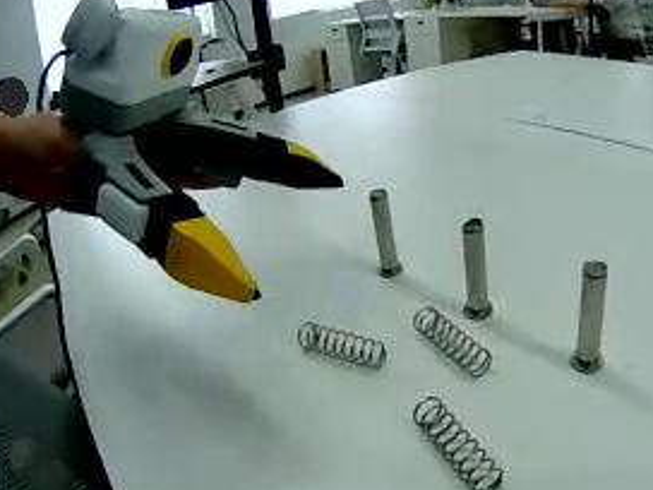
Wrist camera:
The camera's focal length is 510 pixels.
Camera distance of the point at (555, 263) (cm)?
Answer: 30.9 cm
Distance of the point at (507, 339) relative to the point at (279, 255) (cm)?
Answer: 20.4 cm
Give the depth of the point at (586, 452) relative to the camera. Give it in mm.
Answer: 177 mm
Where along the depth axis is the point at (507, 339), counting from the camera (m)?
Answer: 0.254 m
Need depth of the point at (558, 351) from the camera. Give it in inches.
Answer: 9.3 in
